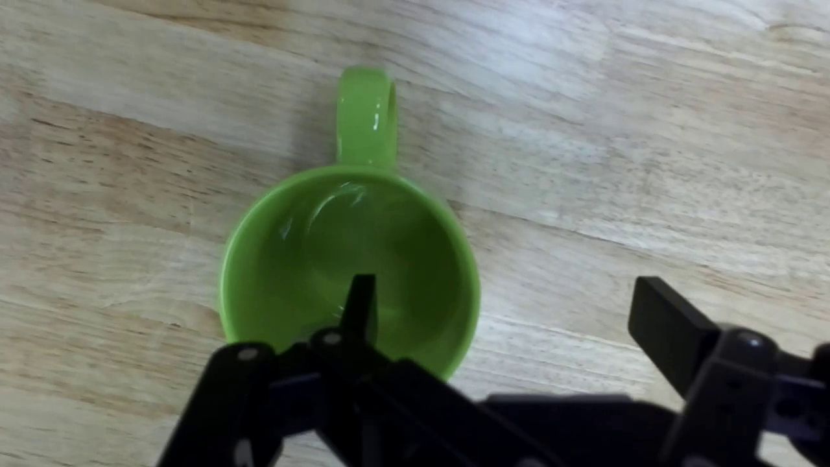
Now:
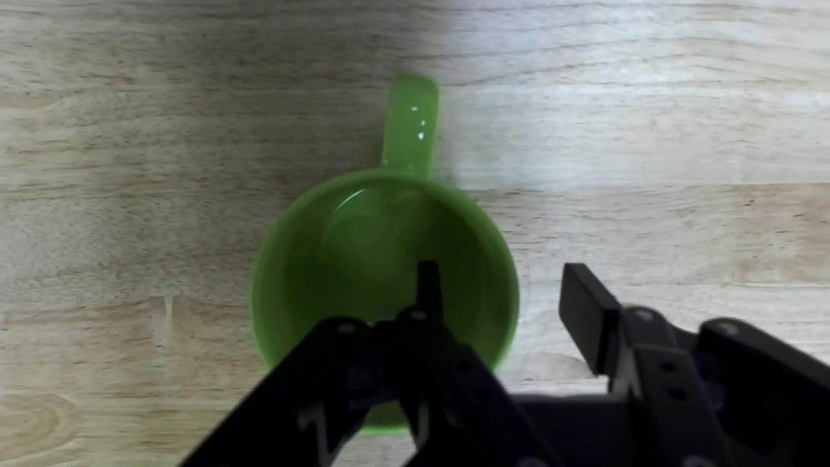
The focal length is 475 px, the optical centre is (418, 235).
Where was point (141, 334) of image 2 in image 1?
out of view
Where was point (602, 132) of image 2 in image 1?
[285, 101]
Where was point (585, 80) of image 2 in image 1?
[277, 45]
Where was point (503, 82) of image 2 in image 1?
[196, 25]
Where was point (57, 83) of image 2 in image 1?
out of view
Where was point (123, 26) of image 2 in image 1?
out of view
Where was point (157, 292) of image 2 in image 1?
out of view
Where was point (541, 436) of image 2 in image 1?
on the gripper
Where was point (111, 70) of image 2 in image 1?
out of view
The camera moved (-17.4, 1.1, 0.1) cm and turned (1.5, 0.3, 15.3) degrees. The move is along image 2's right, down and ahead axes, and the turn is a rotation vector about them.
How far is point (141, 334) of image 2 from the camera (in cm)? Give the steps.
Same point in image 1: out of view, so can't triangulate
Estimated depth: about 24.7 cm
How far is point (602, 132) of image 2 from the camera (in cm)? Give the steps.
Same point in image 1: (285, 101)
Lens distortion: small
With the camera's turn undone = (285, 101) rotated by (-1.5, -0.3, -15.3) degrees = (254, 154)
Disparity in x = 254 - 602 = -348 px
Pixels from centre = 254 - 418 = -164 px
Depth = (focal length * move right - pixels from centre * move ahead) / disparity = (475 * (-17.4) - (-164) * 0.1) / (-348) = (-8265 - (-16.4)) / (-348) = -8248.6 / (-348) = 23.7 cm
